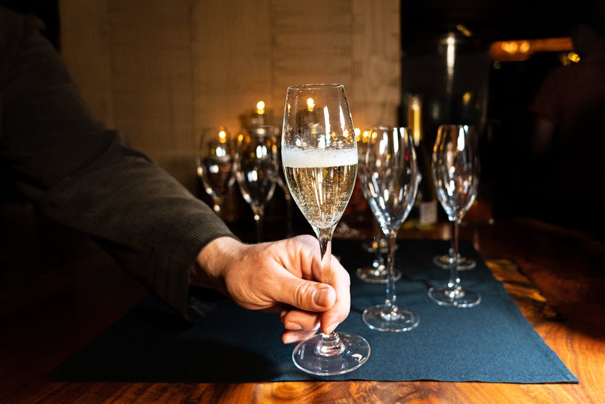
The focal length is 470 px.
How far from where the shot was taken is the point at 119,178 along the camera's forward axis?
33.5 inches

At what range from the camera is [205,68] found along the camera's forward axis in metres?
2.09

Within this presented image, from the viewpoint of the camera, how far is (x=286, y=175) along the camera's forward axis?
2.14 ft

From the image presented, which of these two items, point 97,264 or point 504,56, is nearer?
point 97,264

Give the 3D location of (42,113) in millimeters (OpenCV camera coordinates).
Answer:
(-504, -171, 917)

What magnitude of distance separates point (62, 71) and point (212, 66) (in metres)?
1.15

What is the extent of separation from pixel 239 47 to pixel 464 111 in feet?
3.25

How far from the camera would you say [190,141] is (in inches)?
85.7

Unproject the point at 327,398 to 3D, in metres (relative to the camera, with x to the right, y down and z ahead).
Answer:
(0.03, 0.22, 0.54)

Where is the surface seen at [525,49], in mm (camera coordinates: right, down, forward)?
(1625, -1107, 3449)

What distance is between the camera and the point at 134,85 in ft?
7.06

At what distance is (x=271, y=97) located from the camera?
6.77 feet

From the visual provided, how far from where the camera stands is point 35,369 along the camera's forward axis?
64 centimetres

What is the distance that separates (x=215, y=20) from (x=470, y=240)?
1.41 meters

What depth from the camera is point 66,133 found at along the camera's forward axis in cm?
91

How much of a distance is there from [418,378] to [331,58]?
1.67 meters

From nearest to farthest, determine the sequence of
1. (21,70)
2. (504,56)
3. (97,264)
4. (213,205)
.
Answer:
(21,70), (97,264), (213,205), (504,56)

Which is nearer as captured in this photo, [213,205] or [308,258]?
[308,258]

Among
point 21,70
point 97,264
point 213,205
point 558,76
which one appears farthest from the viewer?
point 558,76

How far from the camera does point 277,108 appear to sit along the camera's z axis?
205cm

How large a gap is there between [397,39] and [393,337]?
159cm

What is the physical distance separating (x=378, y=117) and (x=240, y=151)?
3.37 feet
